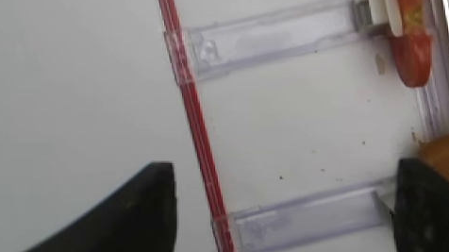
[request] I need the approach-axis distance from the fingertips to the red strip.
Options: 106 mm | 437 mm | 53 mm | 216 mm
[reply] 216 mm
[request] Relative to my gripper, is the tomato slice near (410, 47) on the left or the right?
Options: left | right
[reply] right
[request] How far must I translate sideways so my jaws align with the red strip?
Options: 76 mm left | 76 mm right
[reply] 76 mm left
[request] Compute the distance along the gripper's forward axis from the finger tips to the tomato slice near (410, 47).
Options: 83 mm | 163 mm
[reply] 163 mm
